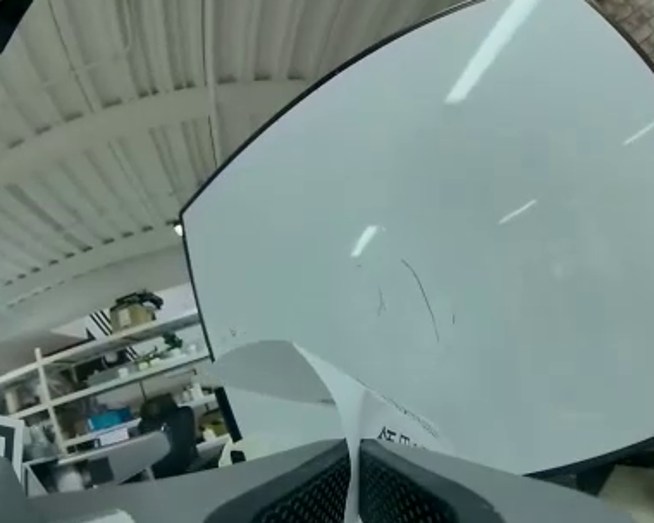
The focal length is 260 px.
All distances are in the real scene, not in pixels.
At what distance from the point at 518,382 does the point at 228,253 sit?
2.231 ft

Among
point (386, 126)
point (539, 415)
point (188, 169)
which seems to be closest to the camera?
point (539, 415)

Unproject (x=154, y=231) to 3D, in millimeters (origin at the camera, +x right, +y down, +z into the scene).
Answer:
(-1994, -408, 2814)

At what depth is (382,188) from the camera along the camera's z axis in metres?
0.451

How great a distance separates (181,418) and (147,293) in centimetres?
150.7

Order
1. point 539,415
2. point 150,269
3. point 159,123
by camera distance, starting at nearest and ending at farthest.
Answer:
point 539,415, point 159,123, point 150,269

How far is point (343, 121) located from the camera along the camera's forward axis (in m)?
0.508

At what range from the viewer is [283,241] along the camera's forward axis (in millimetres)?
561

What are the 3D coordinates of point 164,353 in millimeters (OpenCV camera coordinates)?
(-1677, 862, 2334)

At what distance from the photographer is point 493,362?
1.066 ft

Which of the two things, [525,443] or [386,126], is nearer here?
[525,443]

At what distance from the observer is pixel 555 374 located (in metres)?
0.272

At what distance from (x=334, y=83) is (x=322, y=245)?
14.01 inches

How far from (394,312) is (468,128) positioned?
0.333 m

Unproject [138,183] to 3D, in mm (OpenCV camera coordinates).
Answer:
(-1655, -743, 2090)

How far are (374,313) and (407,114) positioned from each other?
36.4 cm

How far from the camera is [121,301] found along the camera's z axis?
2.501 meters

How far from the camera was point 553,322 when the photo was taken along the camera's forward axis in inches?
11.27

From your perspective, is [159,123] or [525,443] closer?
[525,443]

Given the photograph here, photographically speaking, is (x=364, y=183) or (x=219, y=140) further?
(x=219, y=140)

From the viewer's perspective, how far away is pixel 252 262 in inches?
23.95

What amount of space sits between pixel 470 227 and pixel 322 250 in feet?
0.877

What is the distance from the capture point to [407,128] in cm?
43.7
